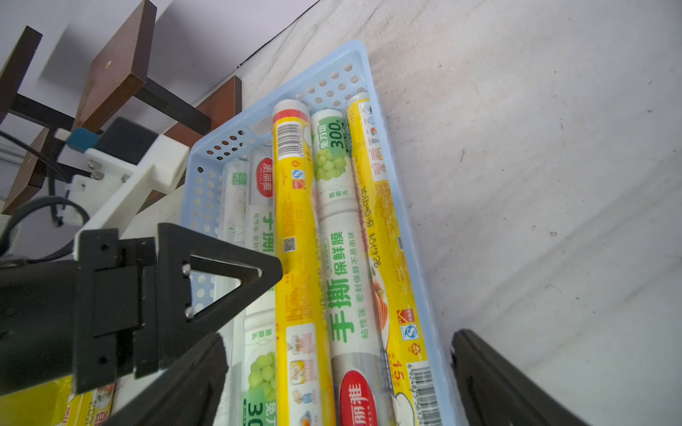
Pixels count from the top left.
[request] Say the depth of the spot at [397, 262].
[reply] Around 19.0 cm.
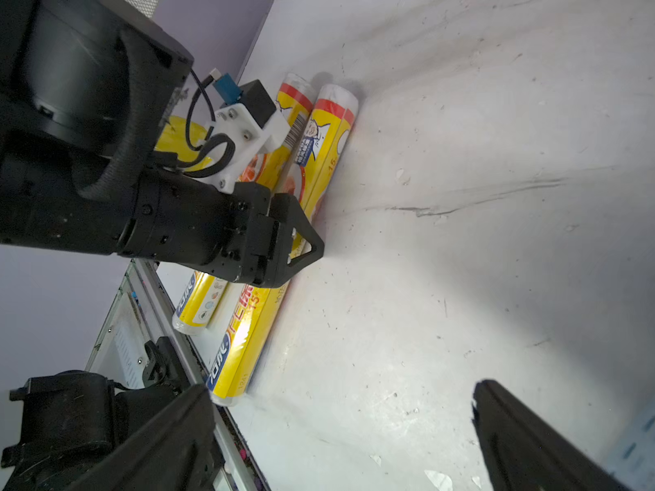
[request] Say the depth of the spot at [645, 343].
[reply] Around 13.2 cm.
